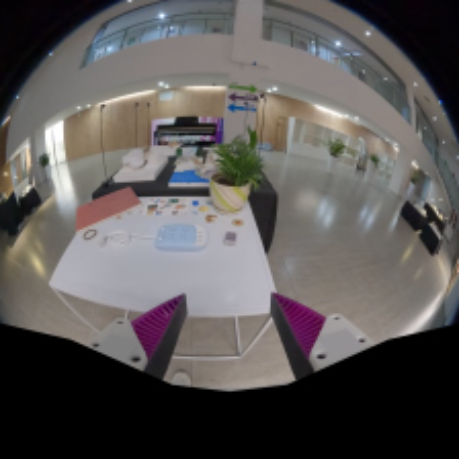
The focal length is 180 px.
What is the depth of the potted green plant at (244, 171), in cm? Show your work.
Physical size ~ 17.2 cm
Opposite edges: (218, 167), (261, 174)
Size in pixels = sqrt((261 - 218)**2 + (174 - 167)**2) = 44 px
Depth = focal length * physical size / size in pixels = 180 * 17.2 / 44 = 70.4 cm
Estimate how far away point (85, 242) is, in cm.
55.6
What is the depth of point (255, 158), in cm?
66.0
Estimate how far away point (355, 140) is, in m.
5.11
